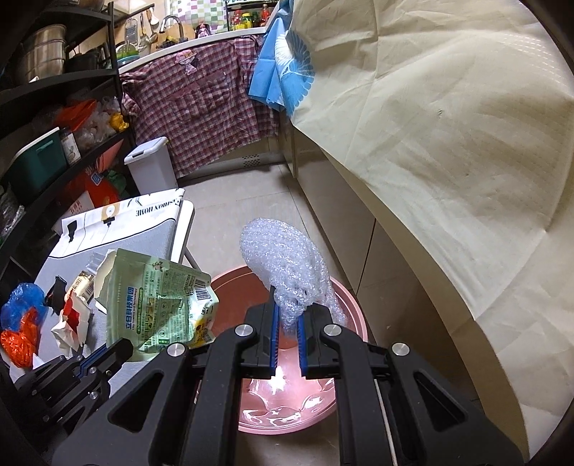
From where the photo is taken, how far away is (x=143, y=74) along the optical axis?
0.71 m

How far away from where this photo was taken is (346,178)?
0.26 meters

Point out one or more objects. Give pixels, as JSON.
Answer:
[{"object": "pink bin", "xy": [352, 319]}]

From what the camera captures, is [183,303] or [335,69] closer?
[183,303]

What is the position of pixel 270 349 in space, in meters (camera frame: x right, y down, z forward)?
(-0.006, 0.040, 0.070)

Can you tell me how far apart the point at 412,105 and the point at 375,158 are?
2.51 inches

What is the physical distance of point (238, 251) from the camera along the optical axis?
776mm

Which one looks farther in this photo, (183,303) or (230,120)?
(230,120)

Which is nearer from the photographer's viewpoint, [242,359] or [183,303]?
[242,359]

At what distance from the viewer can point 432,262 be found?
0.393 feet

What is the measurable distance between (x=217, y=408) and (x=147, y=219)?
1.512 ft

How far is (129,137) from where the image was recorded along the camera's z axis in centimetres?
90.0

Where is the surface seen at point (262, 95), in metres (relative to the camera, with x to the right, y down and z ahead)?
(-0.085, -0.501, 0.672)

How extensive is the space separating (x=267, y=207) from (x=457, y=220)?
88.7 centimetres

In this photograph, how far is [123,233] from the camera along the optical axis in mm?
378

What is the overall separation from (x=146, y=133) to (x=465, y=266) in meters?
1.35

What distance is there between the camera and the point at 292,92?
1.262 feet

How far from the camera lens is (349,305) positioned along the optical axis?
11.05 inches
